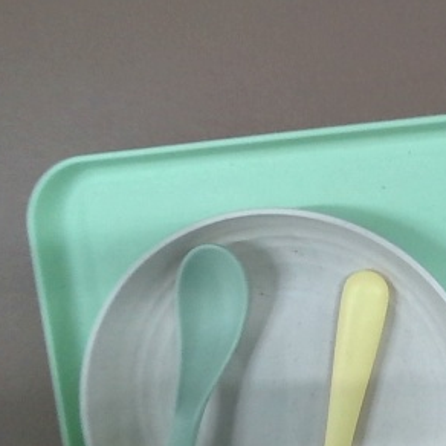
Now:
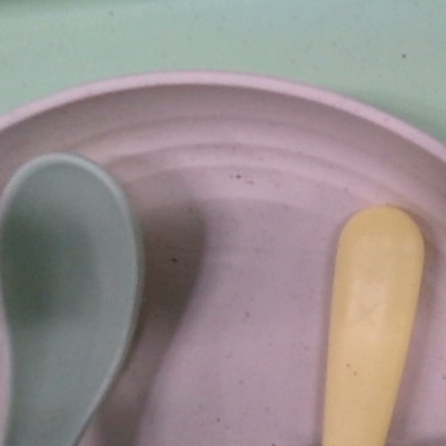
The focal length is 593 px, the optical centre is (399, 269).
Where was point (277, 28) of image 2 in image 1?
[316, 172]
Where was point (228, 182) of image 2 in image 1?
[290, 254]
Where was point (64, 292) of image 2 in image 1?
[208, 311]
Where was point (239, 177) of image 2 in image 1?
[295, 252]
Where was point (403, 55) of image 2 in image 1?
[383, 187]
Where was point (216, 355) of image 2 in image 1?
[282, 344]
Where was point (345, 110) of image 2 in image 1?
[346, 227]
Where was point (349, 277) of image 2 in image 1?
[350, 306]
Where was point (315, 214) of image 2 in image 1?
[335, 271]
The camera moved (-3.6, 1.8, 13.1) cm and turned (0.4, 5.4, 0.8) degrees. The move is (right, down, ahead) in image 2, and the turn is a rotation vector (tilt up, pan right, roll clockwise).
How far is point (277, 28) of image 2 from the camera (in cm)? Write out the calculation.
Match in image 1: (316, 172)
Lens distortion: small
Without the rotation = (316, 172) rotated by (-0.4, -5.4, -0.8) degrees = (257, 176)
Parallax in y = 176 − 28 = 148 px
Pixels from centre = 176 − 269 = -93 px
Depth = (focal length × move down − pixels from centre × move ahead) ÷ parallax = (593 × 1.8 − (-93) × 13.1) ÷ 148 = (1067.4 − (-1218.3)) ÷ 148 = 2285.7 ÷ 148 = 15.4 cm
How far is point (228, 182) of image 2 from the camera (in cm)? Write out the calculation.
Match in image 1: (290, 254)
Lens distortion: small
Without the rotation = (290, 254) rotated by (-0.4, -5.4, -0.8) degrees = (231, 260)
Parallax in y = 260 − 182 = 78 px
Pixels from centre = 260 − 269 = -9 px
Depth = (focal length × move down − pixels from centre × move ahead) ÷ parallax = (593 × 1.8 − (-9) × 13.1) ÷ 78 = (1067.4 − (-117.9)) ÷ 78 = 1185.3 ÷ 78 = 15.2 cm
